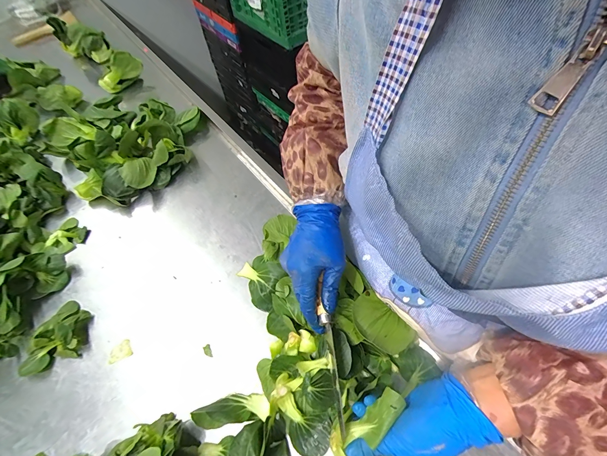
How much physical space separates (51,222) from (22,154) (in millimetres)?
151

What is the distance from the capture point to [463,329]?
0.288 meters

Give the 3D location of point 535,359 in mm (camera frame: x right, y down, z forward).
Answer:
(173, 98, 221)

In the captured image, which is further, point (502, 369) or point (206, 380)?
point (206, 380)

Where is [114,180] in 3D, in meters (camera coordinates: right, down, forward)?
(-0.333, -0.084, 0.522)

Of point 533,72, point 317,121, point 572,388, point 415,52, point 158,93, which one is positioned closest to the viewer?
point 533,72

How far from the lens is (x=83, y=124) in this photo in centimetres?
59.3

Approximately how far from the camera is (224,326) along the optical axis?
411mm

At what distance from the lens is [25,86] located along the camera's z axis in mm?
706

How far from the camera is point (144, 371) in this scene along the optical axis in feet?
1.265

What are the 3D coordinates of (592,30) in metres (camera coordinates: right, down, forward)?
(0.115, -0.078, 0.118)

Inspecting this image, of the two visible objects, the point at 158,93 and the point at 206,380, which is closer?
the point at 206,380

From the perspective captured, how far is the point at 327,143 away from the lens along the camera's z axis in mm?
356

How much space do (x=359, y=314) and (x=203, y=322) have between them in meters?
0.223

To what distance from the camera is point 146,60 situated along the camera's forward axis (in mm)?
767

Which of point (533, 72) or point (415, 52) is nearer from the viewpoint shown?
point (533, 72)

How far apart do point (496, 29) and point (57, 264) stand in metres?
0.592

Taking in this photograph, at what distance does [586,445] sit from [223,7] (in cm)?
152.5

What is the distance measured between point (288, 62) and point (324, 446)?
1.163 meters

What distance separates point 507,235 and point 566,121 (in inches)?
2.44

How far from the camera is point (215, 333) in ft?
1.336

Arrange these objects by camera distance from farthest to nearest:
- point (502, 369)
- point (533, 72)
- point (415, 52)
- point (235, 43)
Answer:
point (235, 43)
point (502, 369)
point (415, 52)
point (533, 72)

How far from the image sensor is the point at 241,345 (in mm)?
393
